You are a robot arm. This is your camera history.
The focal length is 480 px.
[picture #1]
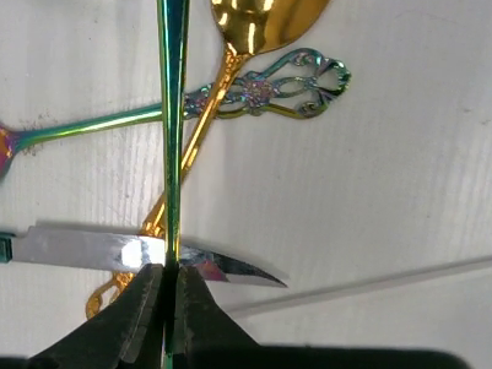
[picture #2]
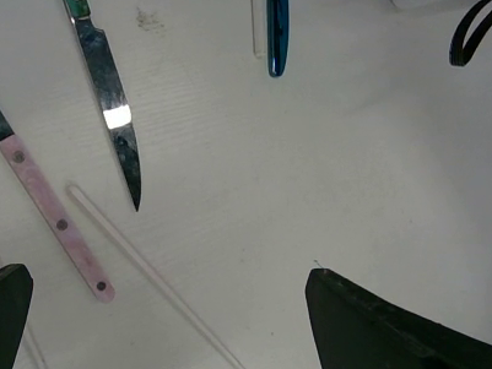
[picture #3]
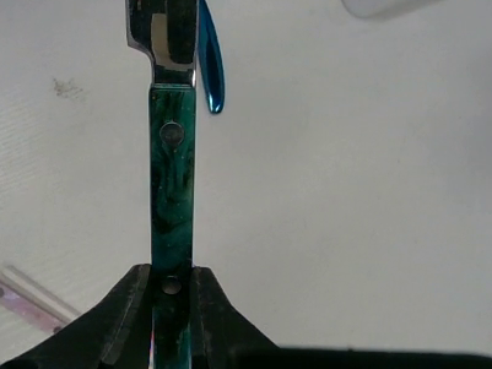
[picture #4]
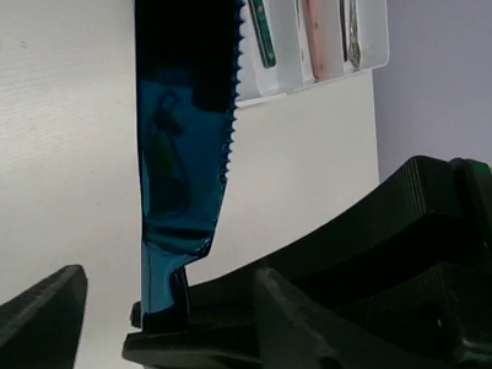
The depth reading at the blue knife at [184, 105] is 104 mm.
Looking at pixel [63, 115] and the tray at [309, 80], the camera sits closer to pixel [63, 115].
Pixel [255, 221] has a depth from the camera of 519 mm.
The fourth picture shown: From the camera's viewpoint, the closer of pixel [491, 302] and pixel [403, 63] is pixel [491, 302].
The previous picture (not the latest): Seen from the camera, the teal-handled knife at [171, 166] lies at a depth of 126 mm.
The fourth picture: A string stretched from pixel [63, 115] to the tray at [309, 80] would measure 312 mm.
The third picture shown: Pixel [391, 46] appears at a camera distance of 425 mm.
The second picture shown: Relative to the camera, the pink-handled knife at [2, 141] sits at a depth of 253 mm.
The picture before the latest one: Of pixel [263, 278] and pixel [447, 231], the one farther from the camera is pixel [447, 231].
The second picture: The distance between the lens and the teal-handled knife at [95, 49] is 284 mm.
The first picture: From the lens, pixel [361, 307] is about 202 mm away.
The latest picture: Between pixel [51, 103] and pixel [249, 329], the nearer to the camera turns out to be pixel [249, 329].
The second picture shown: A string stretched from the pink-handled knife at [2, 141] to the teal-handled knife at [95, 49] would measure 78 mm.
